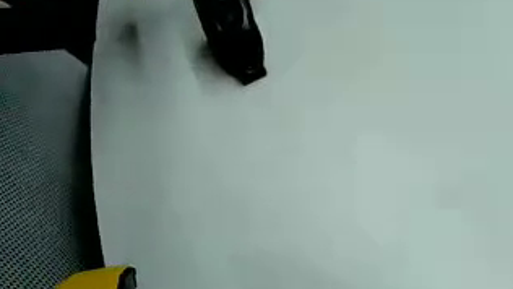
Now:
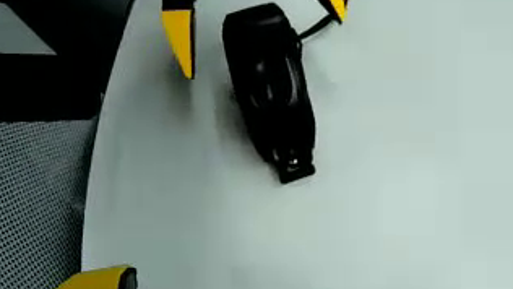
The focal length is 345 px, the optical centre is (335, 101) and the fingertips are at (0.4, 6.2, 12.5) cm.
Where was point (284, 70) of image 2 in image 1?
[238, 2]
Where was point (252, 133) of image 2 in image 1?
[218, 54]
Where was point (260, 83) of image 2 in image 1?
[222, 12]
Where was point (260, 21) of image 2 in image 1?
out of view
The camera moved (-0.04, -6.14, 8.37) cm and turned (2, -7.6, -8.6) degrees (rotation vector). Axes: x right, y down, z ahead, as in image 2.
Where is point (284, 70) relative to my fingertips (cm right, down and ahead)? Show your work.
Same point in image 1: (238, 2)
Lens distortion: too large to triangulate
Estimated depth ≈ 21.0 cm
Right of the camera = (x - centre x) × depth / focal length = (284 - 335) × 21.0 / 345 = -3.1 cm
Down from the camera = (y - centre y) × depth / focal length = (70 - 101) × 21.0 / 345 = -1.9 cm
From the fingertips = (right, down, depth) - fingertips = (-3.1, -1.9, 21.0) - (0.4, 6.2, 12.5) = (-3.5, -8.1, 8.5) cm
Between the fingers? no
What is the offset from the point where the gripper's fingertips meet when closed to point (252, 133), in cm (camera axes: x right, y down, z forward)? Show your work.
Same point in image 1: (218, 54)
Lens distortion: small
Corrected for the turn = (218, 54) rotated by (-2, 7.6, 8.6) degrees = (274, 55)
Shift in y = 55 - 133 = -78 px
Pixels from centre = 55 - 101 = -46 px
Depth = (focal length × move down - pixels from centre × move ahead) / shift = (345 × (-6.14) - (-46) × 8.37) / (-78) = (-2118.3 - (-385.02)) / (-78) = -1733.28 / (-78) = 22.2 cm
Right of the camera = (x - centre x) × depth / focal length = (252 - 335) × 22.2 / 345 = -5.3 cm
Down from the camera = (y - centre y) × depth / focal length = (133 - 101) × 22.2 / 345 = 2.1 cm
From the fingertips = (right, down, depth) - fingertips = (-5.3, 2.1, 22.2) - (0.4, 6.2, 12.5) = (-5.7, -4.1, 9.7) cm
Between the fingers? no
